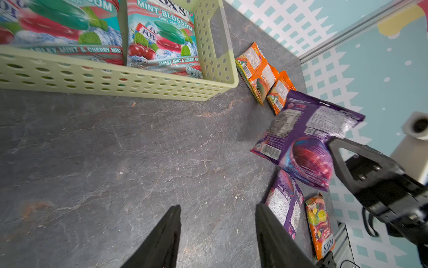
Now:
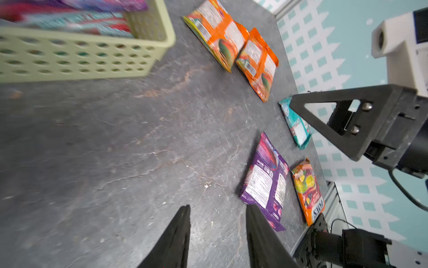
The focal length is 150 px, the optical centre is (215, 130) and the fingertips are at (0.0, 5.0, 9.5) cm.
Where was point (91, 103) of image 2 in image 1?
[171, 116]
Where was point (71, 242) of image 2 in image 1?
[148, 215]
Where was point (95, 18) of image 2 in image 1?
[186, 61]
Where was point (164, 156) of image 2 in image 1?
[209, 165]
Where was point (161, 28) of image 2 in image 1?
[230, 73]
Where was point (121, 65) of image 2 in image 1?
[196, 93]
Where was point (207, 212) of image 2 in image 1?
[235, 220]
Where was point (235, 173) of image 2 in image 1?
[259, 192]
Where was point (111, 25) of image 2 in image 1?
[192, 66]
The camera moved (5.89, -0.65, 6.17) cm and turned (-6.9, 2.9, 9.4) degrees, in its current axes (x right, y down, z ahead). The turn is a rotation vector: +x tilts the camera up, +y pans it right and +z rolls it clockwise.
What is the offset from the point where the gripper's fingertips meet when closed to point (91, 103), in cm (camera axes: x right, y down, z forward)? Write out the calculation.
Same point in image 1: (171, 116)
Lens distortion: small
With the camera's turn undone = (171, 116) rotated by (6.9, -2.9, -9.4) degrees = (159, 105)
Disparity in x = 159 − 91 = 68 px
Pixels from centre = 159 − 215 = -56 px
Depth = (focal length × move right − pixels from centre × move ahead) / disparity = (150 × 5.89 − (-56) × 6.17) / 68 = (883.5 − (-345.52)) / 68 = 1229.02 / 68 = 18.1 cm
Right of the camera ≈ -15.0 cm
Down from the camera ≈ -3.0 cm
From the fingertips = (right, down, depth) − fingertips = (-15.0, -3.0, 18.1) − (0.0, 5.0, 9.5) = (-15.0, -8.0, 8.6) cm
Is that point where the fingertips would close? no
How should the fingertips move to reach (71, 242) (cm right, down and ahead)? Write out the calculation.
Same point in image 1: (148, 215)
Lens distortion: small
With the camera's turn undone = (148, 215) rotated by (6.9, -2.9, -9.4) degrees = (156, 204)
Disparity in x = 156 − 71 = 85 px
Pixels from centre = 156 − 215 = -59 px
Depth = (focal length × move right − pixels from centre × move ahead) / disparity = (150 × 5.89 − (-59) × 6.17) / 85 = (883.5 − (-364.03)) / 85 = 1247.53 / 85 = 14.7 cm
Right of the camera ≈ -14.2 cm
Down from the camera ≈ 10.4 cm
From the fingertips = (right, down, depth) − fingertips = (-14.2, 10.4, 14.7) − (0.0, 5.0, 9.5) = (-14.2, 5.4, 5.2) cm
Is that point where the fingertips would close? no
